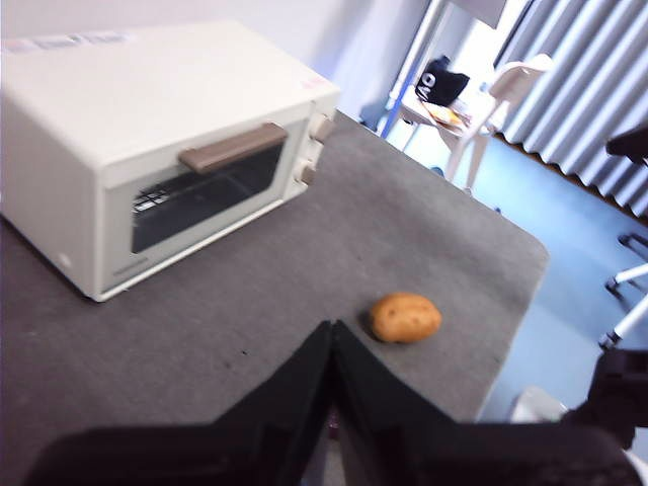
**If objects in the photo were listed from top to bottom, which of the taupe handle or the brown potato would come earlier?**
the taupe handle

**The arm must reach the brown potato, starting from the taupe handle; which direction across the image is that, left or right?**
right

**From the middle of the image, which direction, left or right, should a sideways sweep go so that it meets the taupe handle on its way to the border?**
left

